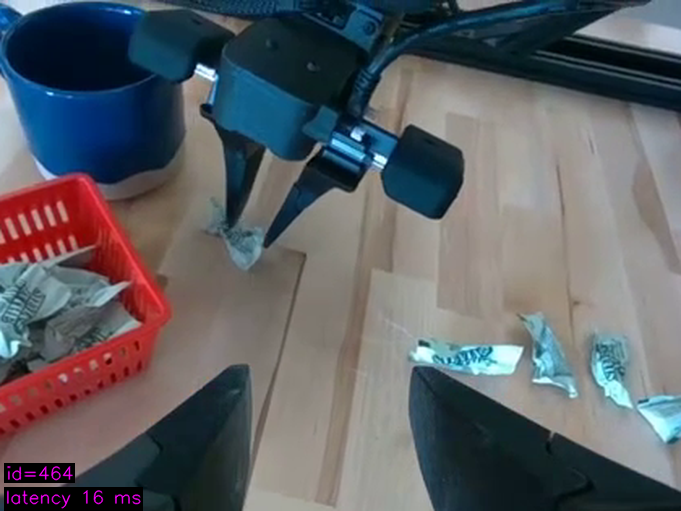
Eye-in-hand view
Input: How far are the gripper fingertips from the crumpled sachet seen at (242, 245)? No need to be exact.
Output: About 234 mm.
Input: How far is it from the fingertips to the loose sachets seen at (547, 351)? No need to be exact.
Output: About 247 mm.
